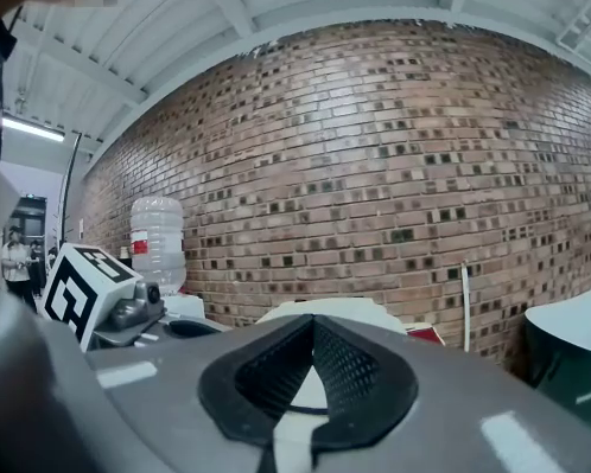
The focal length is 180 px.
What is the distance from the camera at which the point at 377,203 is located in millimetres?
657

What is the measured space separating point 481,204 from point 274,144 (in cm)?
97.5

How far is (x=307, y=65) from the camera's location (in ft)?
2.501

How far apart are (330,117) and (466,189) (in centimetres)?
68.2

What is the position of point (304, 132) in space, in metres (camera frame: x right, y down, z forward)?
(0.034, -0.488, 0.761)

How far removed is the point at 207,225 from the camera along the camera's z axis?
0.934 meters

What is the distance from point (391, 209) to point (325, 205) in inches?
10.47

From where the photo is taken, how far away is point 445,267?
565 millimetres

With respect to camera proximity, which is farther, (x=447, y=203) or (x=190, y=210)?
(x=190, y=210)

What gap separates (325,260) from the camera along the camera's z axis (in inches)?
28.55

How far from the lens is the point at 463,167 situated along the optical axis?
0.531 m

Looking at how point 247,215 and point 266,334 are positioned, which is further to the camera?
point 247,215

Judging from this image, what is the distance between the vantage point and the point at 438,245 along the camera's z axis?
576 millimetres

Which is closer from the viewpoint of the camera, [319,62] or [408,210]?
[408,210]

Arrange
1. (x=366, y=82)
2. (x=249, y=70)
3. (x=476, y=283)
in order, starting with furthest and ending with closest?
(x=249, y=70)
(x=366, y=82)
(x=476, y=283)

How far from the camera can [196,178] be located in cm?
97.4

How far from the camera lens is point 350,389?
6.7cm

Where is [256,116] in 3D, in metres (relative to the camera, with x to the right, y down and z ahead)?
(-0.220, -0.640, 0.850)

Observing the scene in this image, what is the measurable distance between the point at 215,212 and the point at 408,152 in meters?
0.969

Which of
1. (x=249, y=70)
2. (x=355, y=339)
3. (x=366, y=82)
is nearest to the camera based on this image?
(x=355, y=339)

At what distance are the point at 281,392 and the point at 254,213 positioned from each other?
803 millimetres

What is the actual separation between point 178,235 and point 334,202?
2.346 ft

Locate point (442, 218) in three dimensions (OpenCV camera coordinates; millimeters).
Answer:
(576, -66, 571)
